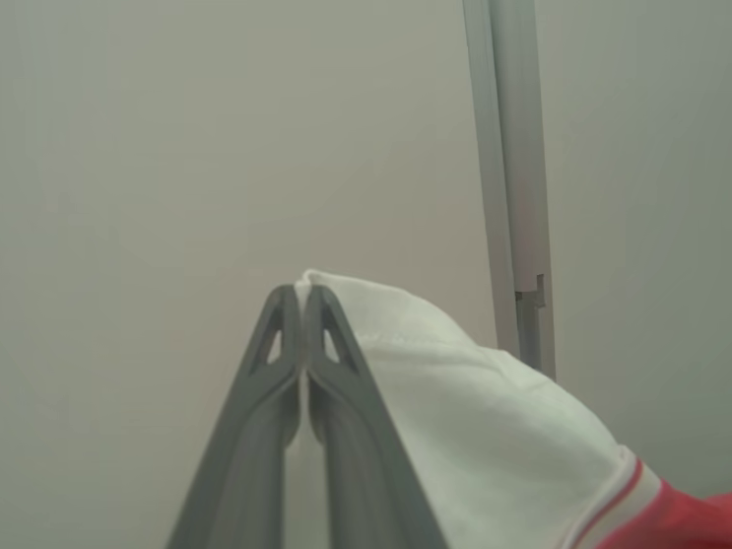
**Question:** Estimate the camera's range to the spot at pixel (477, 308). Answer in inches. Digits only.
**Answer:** 18.0

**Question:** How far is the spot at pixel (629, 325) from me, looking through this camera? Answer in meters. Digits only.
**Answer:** 0.543

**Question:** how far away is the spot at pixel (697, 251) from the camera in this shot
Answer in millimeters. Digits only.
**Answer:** 552

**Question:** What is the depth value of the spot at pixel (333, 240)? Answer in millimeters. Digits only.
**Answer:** 383

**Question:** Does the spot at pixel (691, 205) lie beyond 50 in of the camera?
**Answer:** no

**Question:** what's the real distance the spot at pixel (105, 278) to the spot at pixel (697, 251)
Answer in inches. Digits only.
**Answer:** 22.8

